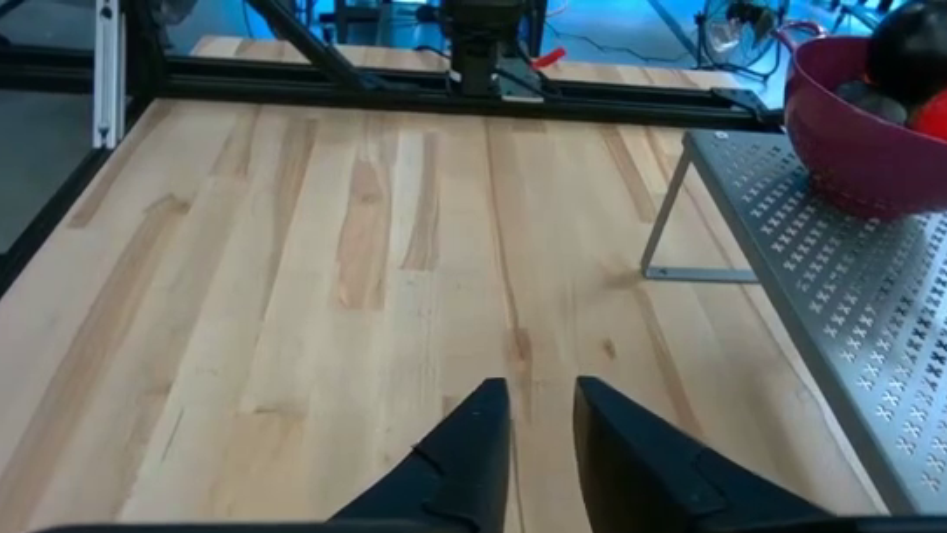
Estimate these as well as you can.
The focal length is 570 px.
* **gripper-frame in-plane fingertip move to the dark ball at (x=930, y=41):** right by 0.23 meters, then up by 0.09 meters
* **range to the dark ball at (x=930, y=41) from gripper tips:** 0.35 meters
